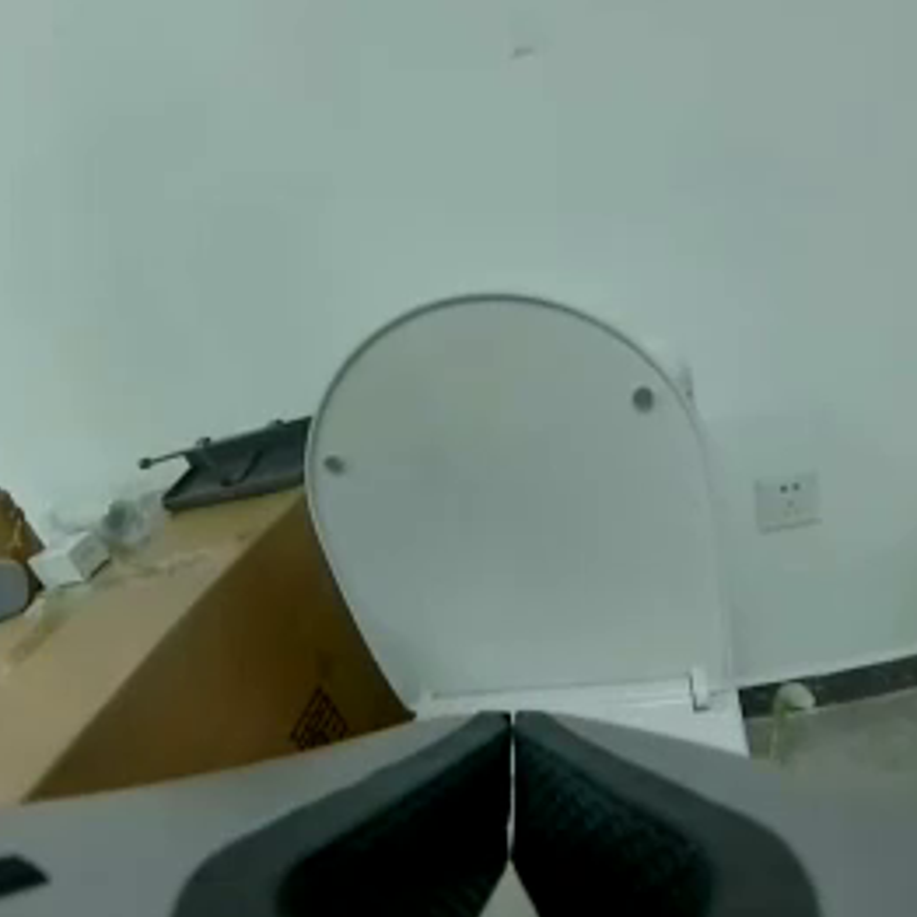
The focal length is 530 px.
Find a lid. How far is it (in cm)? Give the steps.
Location: (523, 505)
Opposite edges: (314, 512), (705, 479)
Size in the image = sqrt((705 - 314)^2 + (512 - 479)^2) = 392 px
Real size: about 35.3 cm
Distance from the camera = focal length * real size / size in the image = 530 * 35.3 / 392 = 47.7 cm
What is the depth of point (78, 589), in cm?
58.6
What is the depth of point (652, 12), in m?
0.452
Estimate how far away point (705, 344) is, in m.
0.595
